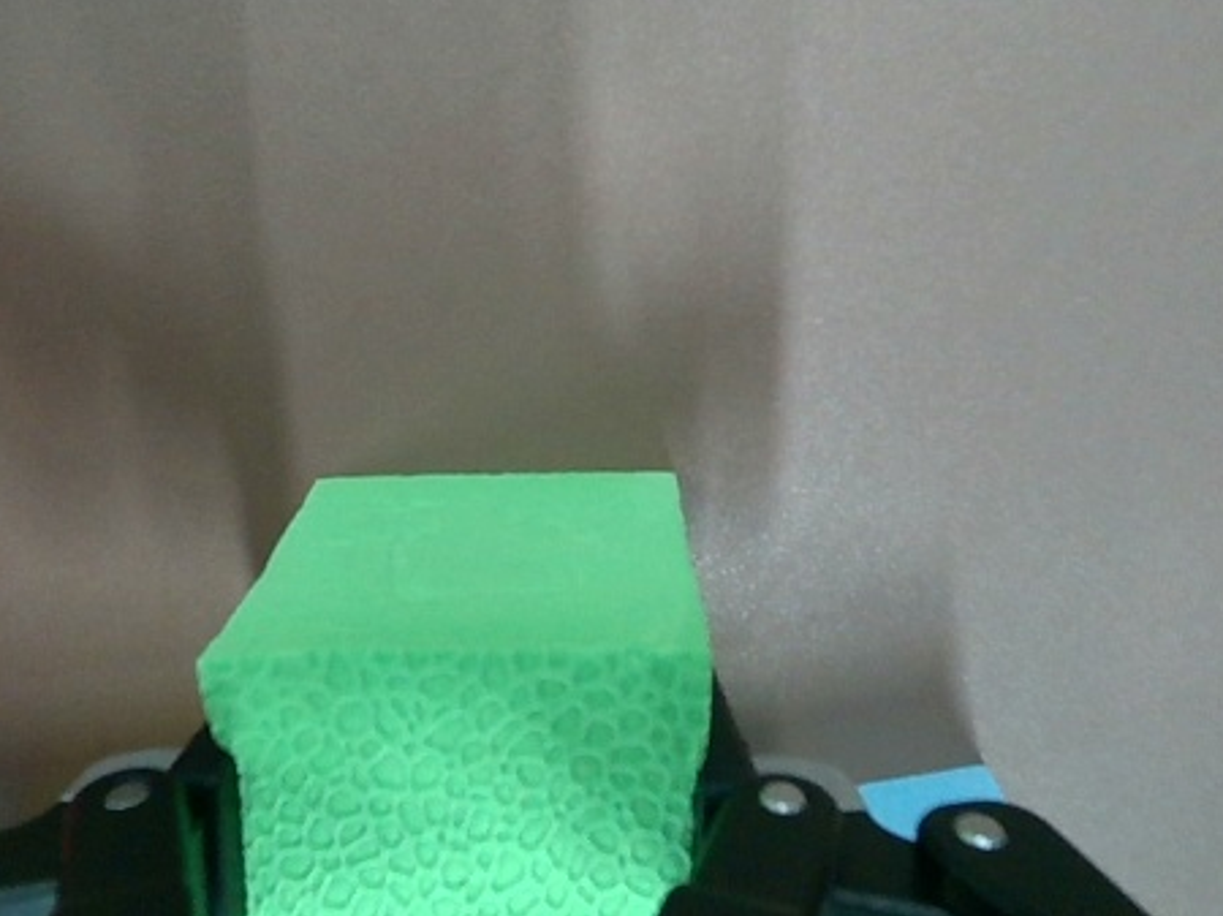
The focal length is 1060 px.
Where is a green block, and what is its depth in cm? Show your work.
Pixel: (460, 675)
Edge pixels: (213, 727), (707, 727)
Span in the image = 707 − 213 = 494 px
True span ≈ 5.6 cm
Distance = focal length × true span / span in the image = 1060 × 5.6 / 494 = 12.0 cm
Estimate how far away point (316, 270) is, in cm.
16.9
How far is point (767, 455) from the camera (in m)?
0.175
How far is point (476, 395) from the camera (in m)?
0.173
